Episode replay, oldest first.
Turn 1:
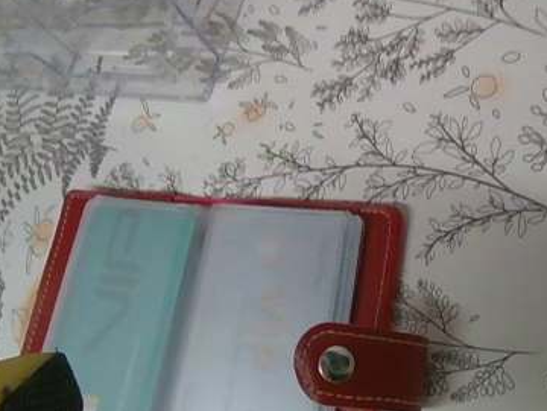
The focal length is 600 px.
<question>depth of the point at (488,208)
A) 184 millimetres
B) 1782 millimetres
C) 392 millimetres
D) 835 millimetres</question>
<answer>A</answer>
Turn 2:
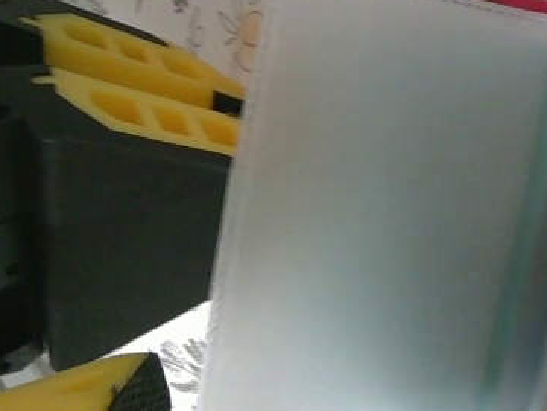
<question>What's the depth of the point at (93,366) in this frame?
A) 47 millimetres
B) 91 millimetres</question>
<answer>B</answer>
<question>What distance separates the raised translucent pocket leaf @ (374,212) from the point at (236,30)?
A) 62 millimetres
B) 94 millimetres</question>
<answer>B</answer>
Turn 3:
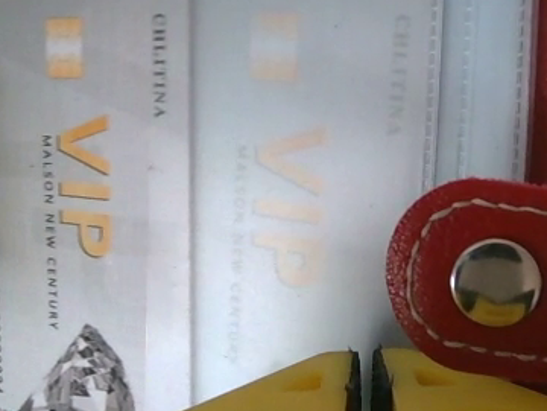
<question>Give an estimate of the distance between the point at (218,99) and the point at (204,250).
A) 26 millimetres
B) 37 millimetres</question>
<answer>A</answer>
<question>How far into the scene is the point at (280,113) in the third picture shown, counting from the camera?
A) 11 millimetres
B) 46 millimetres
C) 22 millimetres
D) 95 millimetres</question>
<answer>D</answer>
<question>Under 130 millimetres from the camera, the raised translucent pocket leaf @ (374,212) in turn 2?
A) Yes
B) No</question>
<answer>A</answer>
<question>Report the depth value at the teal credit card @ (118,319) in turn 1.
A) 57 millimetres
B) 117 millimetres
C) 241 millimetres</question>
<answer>C</answer>
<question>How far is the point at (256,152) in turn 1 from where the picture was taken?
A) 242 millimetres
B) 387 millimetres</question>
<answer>A</answer>
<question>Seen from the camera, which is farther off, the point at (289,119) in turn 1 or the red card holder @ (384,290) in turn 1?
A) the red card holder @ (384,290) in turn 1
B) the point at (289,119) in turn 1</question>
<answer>B</answer>
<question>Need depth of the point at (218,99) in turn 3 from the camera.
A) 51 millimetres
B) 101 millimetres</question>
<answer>B</answer>
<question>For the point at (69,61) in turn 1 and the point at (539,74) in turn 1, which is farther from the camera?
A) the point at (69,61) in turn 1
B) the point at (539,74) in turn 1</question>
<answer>A</answer>
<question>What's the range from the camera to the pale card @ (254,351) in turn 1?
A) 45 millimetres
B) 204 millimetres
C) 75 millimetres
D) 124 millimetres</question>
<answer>B</answer>
